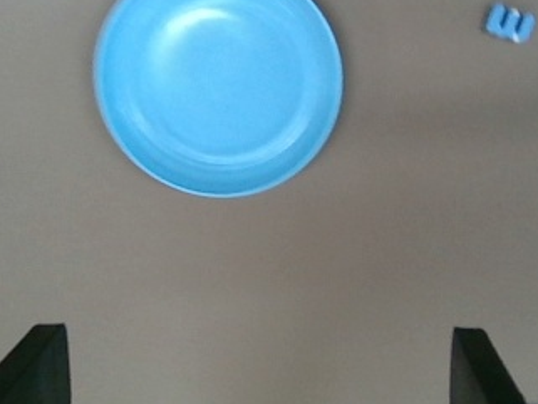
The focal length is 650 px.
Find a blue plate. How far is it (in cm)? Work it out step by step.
Pixel: (218, 69)
Edge pixels: (94, 76), (341, 76)
Span in the image = 341 − 94 = 247 px
Physical span ≈ 20.0 cm
Distance from the camera = focal length × physical span ÷ span in the image = 650 × 20.0 ÷ 247 = 52.6 cm
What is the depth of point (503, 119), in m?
0.571
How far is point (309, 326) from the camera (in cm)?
61.6
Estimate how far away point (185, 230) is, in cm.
58.9
